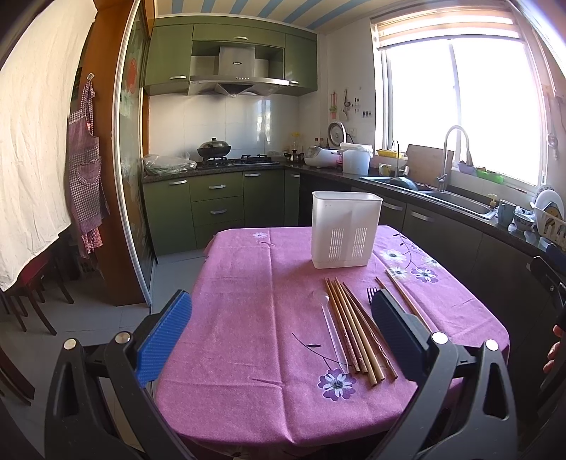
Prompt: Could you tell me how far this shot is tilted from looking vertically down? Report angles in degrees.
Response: 68

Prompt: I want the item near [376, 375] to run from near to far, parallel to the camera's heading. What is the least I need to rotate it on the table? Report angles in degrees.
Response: 4

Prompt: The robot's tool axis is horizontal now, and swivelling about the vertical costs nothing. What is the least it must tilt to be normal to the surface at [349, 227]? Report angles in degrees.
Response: 2

